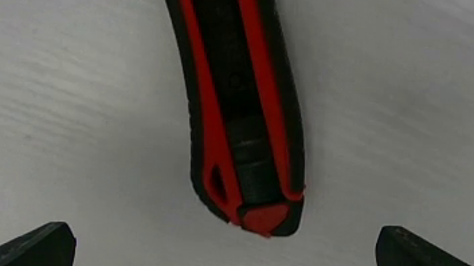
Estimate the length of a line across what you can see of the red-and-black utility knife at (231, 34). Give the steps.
Actual span ≈ 3.2 cm
Edges: (178, 47), (279, 24)
Span in pixels = sqrt((279 - 178)^2 + (47 - 24)^2) = 104 px
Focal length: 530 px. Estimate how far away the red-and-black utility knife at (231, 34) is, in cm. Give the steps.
Depth = focal length * actual span / span in pixels = 530 * 3.2 / 104 = 16.3 cm
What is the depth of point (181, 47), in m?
0.164
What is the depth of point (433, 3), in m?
0.163
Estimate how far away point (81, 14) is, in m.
0.169
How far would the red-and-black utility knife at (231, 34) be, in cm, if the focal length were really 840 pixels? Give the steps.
Depth = focal length * actual span / span in pixels = 840 * 3.2 / 104 = 25.8 cm
